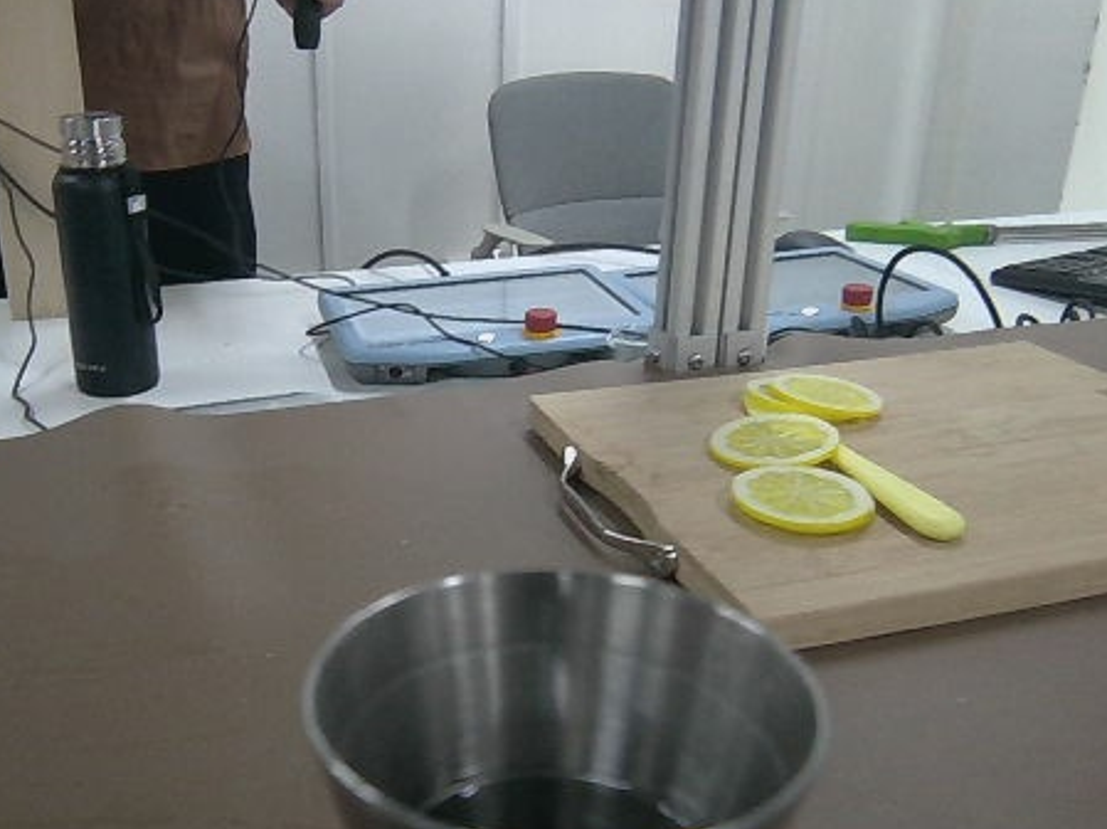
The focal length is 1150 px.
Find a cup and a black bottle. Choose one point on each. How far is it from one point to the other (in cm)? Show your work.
Cup: at (573, 761), depth ≈ 20.8 cm
Black bottle: at (102, 210), depth ≈ 91.5 cm
Offset across the image ≈ 37.8 cm
Depth offset = 91.5 - 20.8 = 70.7 cm
Total distance = √(offset across the image² + depth offset²) = √(37.8² + 70.7²) = 80.2 cm
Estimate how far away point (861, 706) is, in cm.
39.3
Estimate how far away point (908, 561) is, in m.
0.45
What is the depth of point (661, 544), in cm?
48.2
